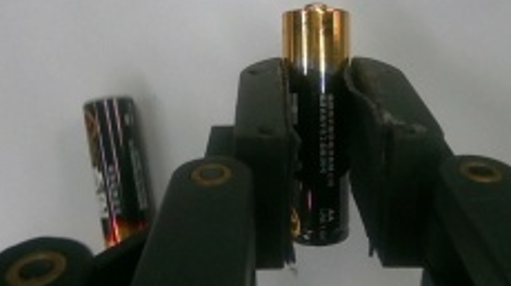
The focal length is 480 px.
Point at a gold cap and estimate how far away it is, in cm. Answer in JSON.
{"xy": [316, 38], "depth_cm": 9.3}
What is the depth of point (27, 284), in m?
0.058
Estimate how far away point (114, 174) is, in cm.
13.0
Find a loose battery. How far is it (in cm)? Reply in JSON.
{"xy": [114, 169], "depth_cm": 13.1}
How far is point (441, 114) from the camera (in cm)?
13.1
